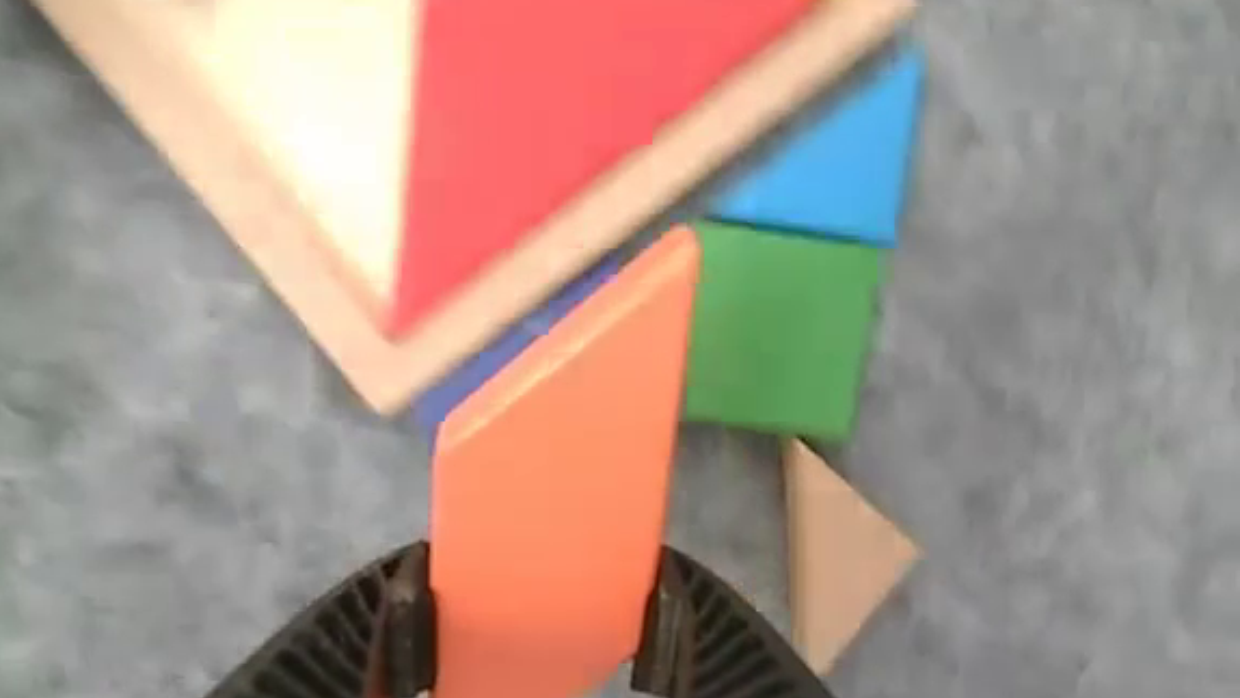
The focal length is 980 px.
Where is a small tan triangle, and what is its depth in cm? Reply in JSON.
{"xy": [847, 556], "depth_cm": 18.8}
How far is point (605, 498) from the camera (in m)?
0.118
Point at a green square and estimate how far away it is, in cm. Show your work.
Location: (787, 301)
Endpoints: (762, 431), (791, 236)
Size in pixels = √((791 − 762)² + (431 − 236)²) = 197 px
Actual size ≈ 3.6 cm
Distance = focal length × actual size / size in pixels = 980 × 3.6 / 197 = 17.9 cm
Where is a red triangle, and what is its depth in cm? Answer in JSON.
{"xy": [564, 44], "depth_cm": 17.4}
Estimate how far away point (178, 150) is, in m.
0.165
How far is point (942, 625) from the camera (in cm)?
20.3
